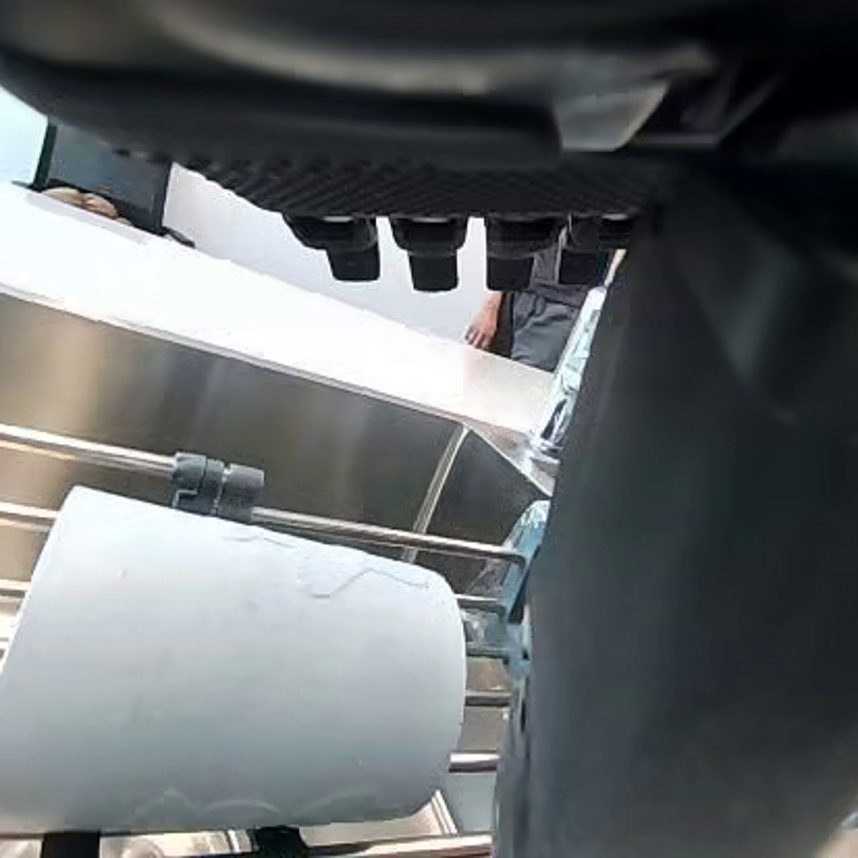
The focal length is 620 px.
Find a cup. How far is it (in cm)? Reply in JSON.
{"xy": [212, 674], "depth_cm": 13.5}
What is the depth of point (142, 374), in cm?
37.1
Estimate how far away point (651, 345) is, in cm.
5.7
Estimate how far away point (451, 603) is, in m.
0.174
